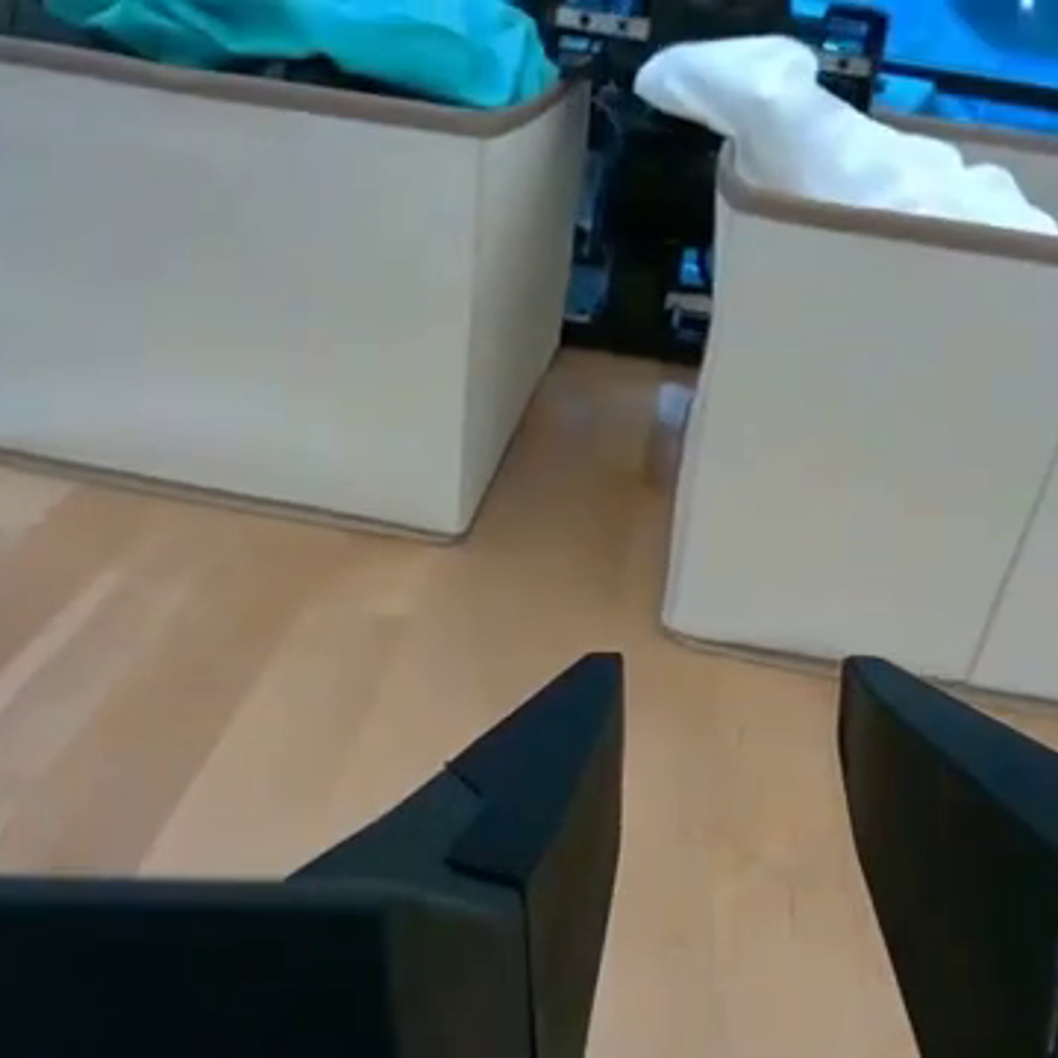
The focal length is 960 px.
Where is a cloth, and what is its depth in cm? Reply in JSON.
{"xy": [454, 48], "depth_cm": 40.6}
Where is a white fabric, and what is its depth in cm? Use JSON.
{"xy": [821, 151], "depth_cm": 42.5}
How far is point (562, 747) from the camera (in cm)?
8.0
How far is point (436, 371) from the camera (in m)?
0.441
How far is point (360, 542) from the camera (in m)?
0.482
